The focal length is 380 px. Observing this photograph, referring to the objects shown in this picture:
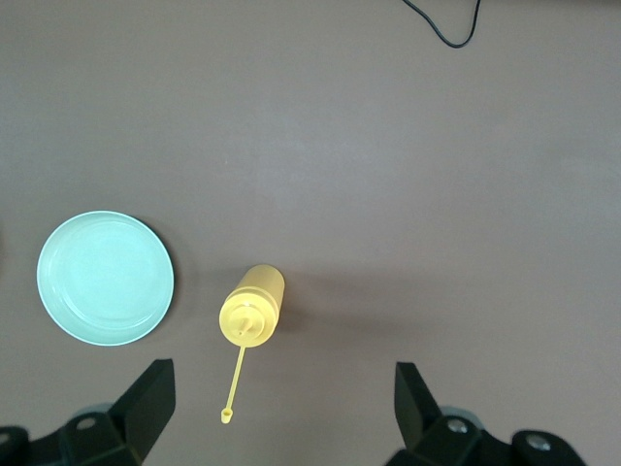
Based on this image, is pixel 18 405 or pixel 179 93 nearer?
pixel 179 93

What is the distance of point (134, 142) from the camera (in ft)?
1.803

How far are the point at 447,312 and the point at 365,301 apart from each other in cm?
12.6

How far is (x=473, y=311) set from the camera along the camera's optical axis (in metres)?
0.563

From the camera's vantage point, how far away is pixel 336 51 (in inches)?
21.13

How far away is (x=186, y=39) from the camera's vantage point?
1.763 ft

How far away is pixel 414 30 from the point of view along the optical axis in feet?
1.750

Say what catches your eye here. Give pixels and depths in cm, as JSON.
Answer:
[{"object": "yellow squeeze bottle", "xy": [250, 306], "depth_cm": 39.0}]

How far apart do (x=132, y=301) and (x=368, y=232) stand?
1.209ft

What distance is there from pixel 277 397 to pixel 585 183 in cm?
56.2

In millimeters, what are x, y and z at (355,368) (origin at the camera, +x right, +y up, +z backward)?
(65, -204, -571)

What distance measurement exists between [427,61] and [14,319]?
0.732 metres

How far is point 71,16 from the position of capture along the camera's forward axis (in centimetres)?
53.7

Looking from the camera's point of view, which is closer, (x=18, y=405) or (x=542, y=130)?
(x=542, y=130)

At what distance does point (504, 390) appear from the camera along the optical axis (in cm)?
57.3

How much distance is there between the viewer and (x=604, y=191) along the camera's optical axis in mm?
548

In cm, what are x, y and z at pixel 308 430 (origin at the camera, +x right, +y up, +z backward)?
(-0.8, -30.5, -58.1)
